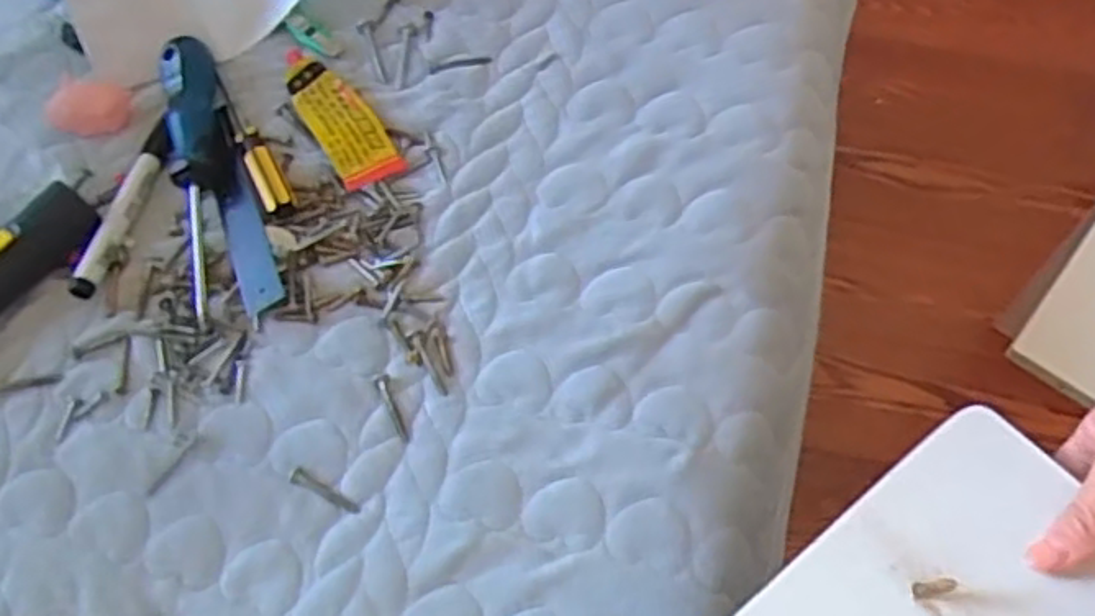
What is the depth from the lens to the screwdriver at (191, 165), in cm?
56.8
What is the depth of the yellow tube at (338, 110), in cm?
58.9
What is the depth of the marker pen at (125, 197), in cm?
56.2
